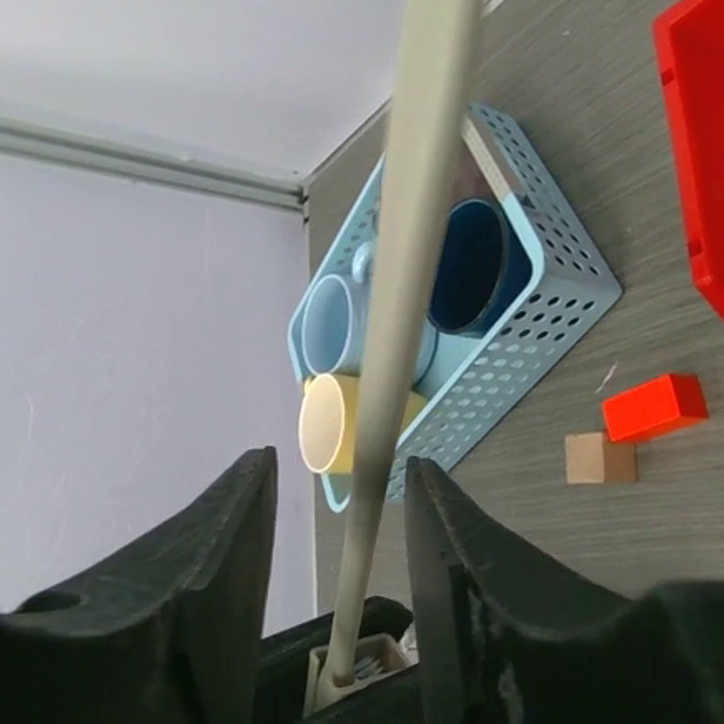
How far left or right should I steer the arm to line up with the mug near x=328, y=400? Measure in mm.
Left: 15 mm

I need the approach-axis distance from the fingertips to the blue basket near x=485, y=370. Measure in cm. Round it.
23 cm

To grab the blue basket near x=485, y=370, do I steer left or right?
Right

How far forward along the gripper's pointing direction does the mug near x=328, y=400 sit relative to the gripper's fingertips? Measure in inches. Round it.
11 in

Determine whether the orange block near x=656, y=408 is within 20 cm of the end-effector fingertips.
No

